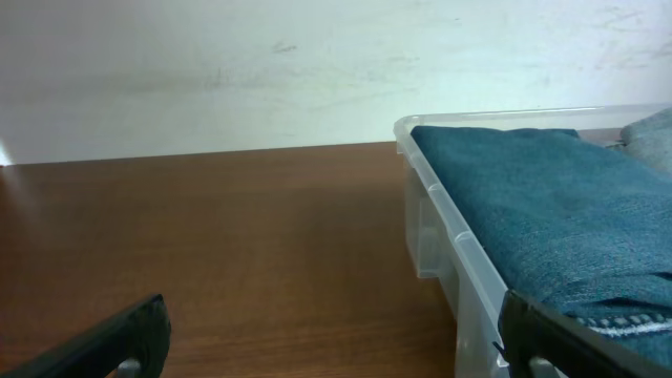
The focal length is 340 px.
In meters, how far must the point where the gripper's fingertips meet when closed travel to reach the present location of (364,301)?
0.231

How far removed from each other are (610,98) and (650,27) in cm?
11.8

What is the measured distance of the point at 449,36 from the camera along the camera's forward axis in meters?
0.556

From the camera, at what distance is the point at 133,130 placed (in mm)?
600

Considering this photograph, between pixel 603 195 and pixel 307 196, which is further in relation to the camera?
pixel 307 196

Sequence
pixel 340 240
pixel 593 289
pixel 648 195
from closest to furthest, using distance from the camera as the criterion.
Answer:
1. pixel 593 289
2. pixel 648 195
3. pixel 340 240

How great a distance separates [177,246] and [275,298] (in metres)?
0.152

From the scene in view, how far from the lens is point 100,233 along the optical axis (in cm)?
42.2

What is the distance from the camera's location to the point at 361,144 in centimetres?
63.3

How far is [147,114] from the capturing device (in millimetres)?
588

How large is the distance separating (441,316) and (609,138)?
242mm

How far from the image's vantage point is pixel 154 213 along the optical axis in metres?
0.458

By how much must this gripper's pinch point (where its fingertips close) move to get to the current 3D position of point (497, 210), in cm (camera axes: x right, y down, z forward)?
(9.5, -2.1, 10.5)

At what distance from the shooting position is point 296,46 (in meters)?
0.550

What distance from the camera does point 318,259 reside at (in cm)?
36.6

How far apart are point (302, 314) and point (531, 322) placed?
0.823 ft

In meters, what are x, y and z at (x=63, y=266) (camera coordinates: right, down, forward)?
(-0.302, 0.084, 0.372)

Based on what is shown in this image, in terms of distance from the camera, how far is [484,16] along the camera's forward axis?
54.4 centimetres

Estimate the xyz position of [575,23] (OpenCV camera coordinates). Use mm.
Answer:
(394, -274, 556)

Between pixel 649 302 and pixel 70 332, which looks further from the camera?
pixel 70 332

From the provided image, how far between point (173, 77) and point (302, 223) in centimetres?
34.8

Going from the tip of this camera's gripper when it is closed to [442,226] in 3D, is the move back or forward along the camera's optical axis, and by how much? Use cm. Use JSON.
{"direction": "forward", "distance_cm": 9.9}

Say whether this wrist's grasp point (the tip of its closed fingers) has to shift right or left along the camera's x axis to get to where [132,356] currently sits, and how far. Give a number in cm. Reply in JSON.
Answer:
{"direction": "left", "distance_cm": 4.7}

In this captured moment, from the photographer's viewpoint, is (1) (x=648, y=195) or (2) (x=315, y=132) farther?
(2) (x=315, y=132)

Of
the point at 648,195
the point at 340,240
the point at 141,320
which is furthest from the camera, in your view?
the point at 340,240

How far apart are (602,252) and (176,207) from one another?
464mm

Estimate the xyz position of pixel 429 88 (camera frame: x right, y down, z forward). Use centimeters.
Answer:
(16.2, -17.7, 59.5)
